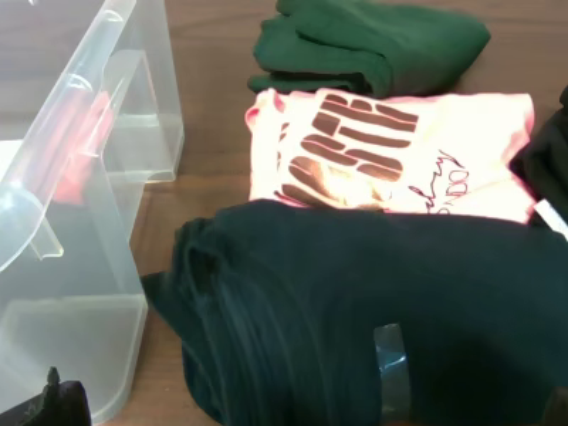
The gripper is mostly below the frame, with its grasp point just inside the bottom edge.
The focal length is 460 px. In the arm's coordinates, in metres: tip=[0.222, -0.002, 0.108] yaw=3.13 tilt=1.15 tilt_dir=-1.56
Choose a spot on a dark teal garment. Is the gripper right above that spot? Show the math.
Dark teal garment: pixel (361, 47)
Where the gripper would land: below the image
Gap right in the image: about 0.029 m
Gap up in the image: about 0.271 m
Image right, in the arm's axes = (cos(yaw), sin(yaw)) = (cos(3.13), sin(3.13)) = (-1.000, 0.012)
Image up, in the arm's axes = (-sin(yaw), cos(yaw)) = (-0.012, -1.000)
Move = gap right * image right + gap up * image up = 0.029 * (-1.000, 0.012) + 0.271 * (-0.012, -1.000) = (-0.032, -0.271) m
New position = tip + move = (0.222, -0.002) + (-0.032, -0.271) = (0.190, -0.273) m
Length of the move = sqrt((-0.032)^2 + (-0.271)^2) = 0.273 m
Lined up (within 0.02 m)? 0.273 >= 0.02, so no
